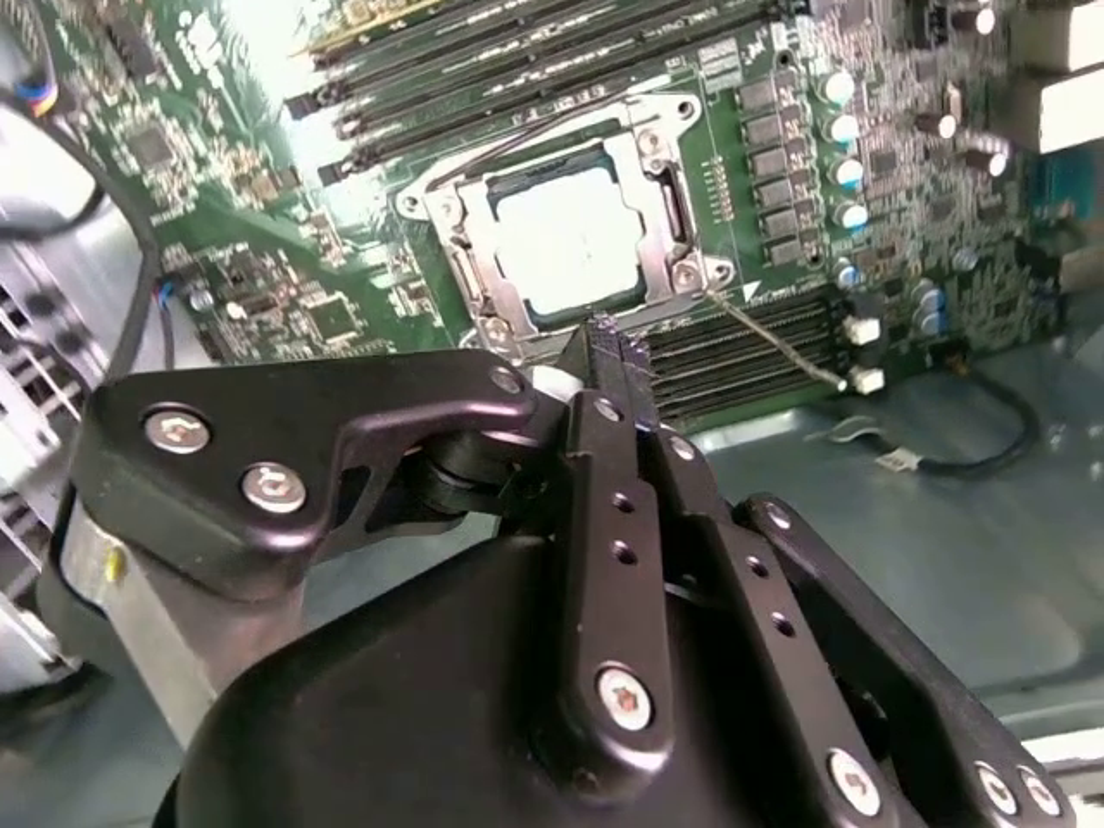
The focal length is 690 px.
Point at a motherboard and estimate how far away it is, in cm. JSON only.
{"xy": [366, 176], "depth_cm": 22.6}
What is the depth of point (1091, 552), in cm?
17.7
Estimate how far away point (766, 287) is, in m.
0.243
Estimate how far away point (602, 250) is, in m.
0.229
